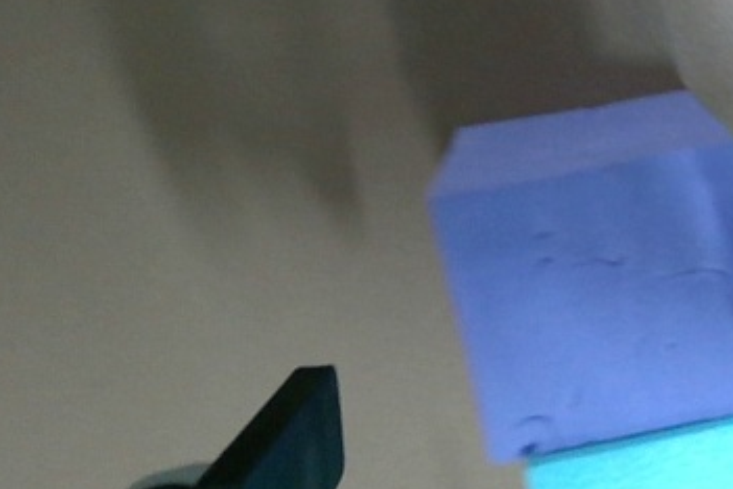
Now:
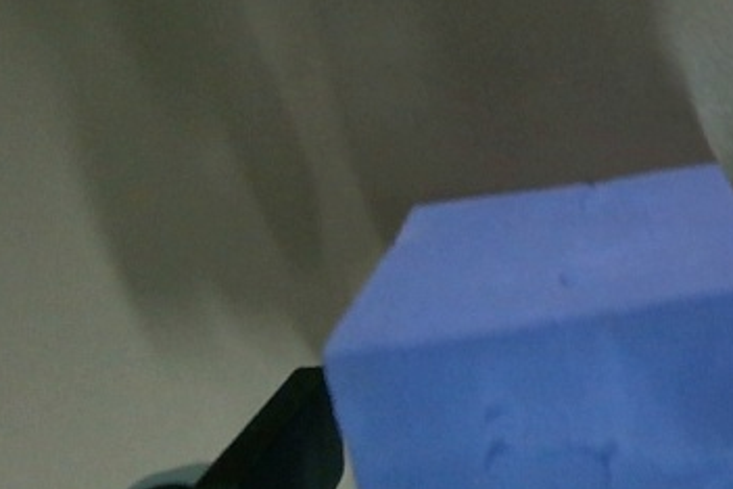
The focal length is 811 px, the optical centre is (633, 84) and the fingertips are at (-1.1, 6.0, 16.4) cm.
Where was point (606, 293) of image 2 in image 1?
[616, 156]
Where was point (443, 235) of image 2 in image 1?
[488, 139]
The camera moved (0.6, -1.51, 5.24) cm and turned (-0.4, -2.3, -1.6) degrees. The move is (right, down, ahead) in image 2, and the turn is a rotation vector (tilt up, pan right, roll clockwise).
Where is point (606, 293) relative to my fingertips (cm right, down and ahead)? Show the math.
Same point in image 1: (616, 156)
Lens distortion: small
Corrected for the turn = (616, 156) rotated by (0.4, 2.3, 1.6) degrees = (647, 150)
Parallax in y = 150 - 293 = -143 px
Pixels from centre = 150 - 84 = 66 px
Depth = (focal length · move down - pixels from centre · move ahead) / parallax = (811 · (-1.51) - 66 · 5.24) / (-143) = (-1224.61 - 345.84) / (-143) = -1570.45 / (-143) = 11.0 cm
Right of the camera = (x - centre x) · depth / focal length = (606 - 633) · 11.0 / 811 = -0.4 cm
Down from the camera = (y - centre y) · depth / focal length = (293 - 84) · 11.0 / 811 = 2.8 cm
From the fingertips = (right, down, depth) - fingertips = (-0.4, 2.8, 11.0) - (-1.1, 6.0, 16.4) = (0.7, -3.2, -5.4) cm
Between the fingers? no
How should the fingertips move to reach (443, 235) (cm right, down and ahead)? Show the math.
Same point in image 1: (488, 139)
Lens distortion: small
Corrected for the turn = (488, 139) rotated by (0.4, 2.3, 1.6) degrees = (520, 129)
Parallax in y = 129 - 235 = -106 px
Pixels from centre = 129 - 84 = 45 px
Depth = (focal length · move down - pixels from centre · move ahead) / parallax = (811 · (-1.51) - 45 · 5.24) / (-106) = (-1224.61 - 235.8) / (-106) = -1460.41 / (-106) = 13.8 cm
Right of the camera = (x - centre x) · depth / focal length = (443 - 633) · 13.8 / 811 = -3.2 cm
Down from the camera = (y - centre y) · depth / focal length = (235 - 84) · 13.8 / 811 = 2.6 cm
From the fingertips = (right, down, depth) - fingertips = (-3.2, 2.6, 13.8) - (-1.1, 6.0, 16.4) = (-2.1, -3.4, -2.6) cm
Between the fingers? no
